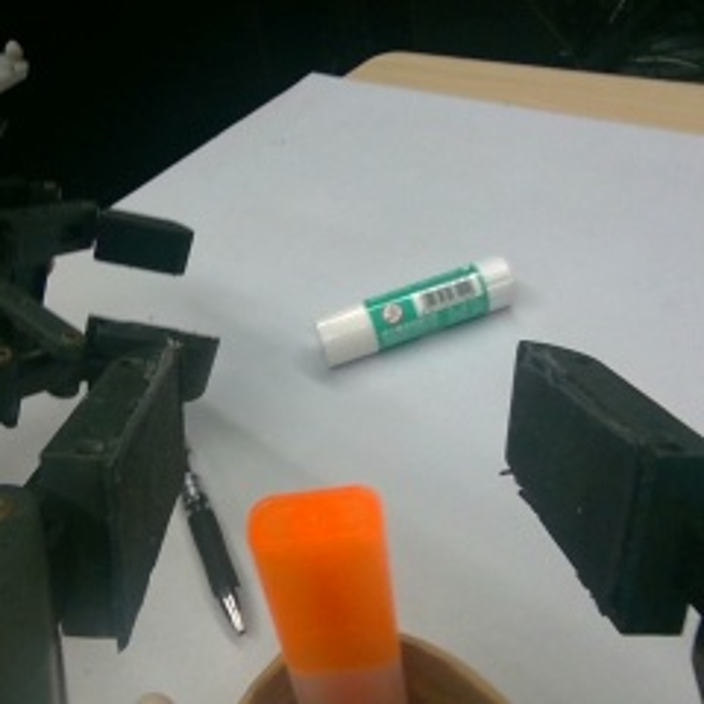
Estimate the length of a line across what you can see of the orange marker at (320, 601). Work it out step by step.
True span ≈ 2.3 cm
Endpoints: (270, 609), (392, 591)
Span in pixels = √((392 - 270)² + (609 - 591)²) = 123 px
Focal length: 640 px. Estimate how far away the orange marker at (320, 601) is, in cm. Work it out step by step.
Depth = focal length × true span / span in pixels = 640 × 2.3 / 123 = 12.0 cm
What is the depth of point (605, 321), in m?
0.291
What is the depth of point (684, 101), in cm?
42.8
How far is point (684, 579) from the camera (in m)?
0.071
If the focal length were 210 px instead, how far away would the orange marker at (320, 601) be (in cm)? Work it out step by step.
Depth = focal length × true span / span in pixels = 210 × 2.3 / 123 = 3.9 cm
